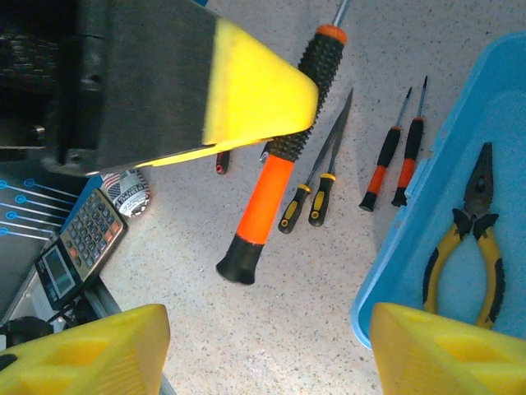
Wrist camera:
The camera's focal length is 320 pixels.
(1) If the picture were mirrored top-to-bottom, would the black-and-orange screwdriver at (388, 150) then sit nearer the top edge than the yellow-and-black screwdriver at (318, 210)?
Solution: no
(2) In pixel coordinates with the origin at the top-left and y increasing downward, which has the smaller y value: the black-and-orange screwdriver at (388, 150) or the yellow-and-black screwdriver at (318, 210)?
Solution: the black-and-orange screwdriver
